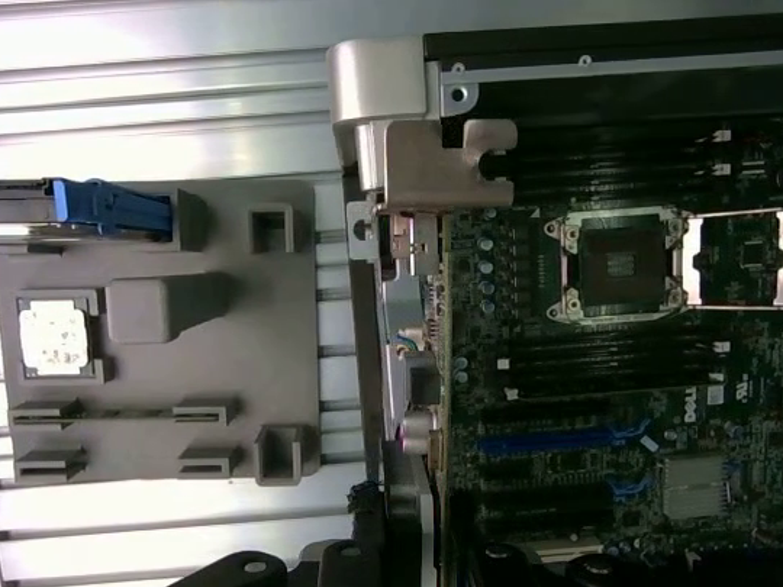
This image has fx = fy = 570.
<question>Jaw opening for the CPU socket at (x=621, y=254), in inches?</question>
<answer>Something like 3.1in.</answer>
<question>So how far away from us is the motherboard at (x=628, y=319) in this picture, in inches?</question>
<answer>Close to 15.2in.</answer>
